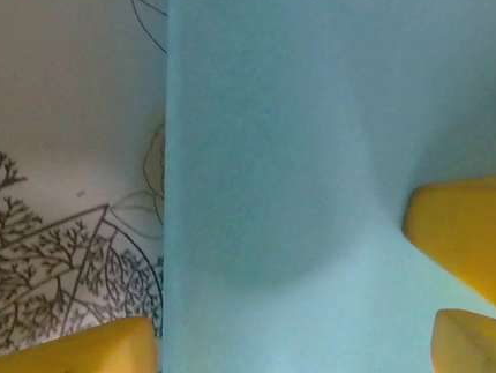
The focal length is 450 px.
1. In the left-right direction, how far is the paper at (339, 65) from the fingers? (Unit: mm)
12 millimeters right
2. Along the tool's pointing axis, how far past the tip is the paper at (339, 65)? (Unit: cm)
4.3 centimeters
